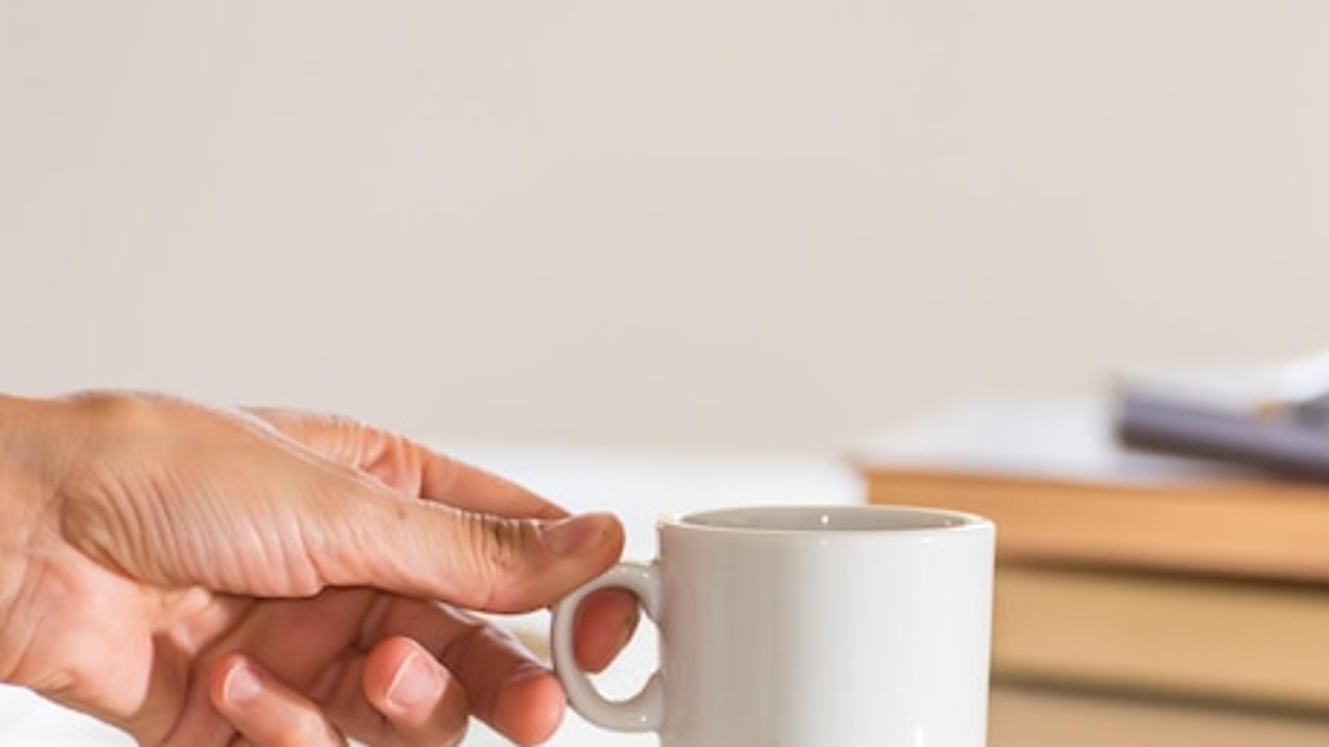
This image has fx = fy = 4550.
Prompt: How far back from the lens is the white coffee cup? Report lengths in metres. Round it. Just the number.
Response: 0.94

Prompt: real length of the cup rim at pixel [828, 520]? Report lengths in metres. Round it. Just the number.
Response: 0.07

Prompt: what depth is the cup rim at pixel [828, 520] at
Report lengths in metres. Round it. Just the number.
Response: 0.96

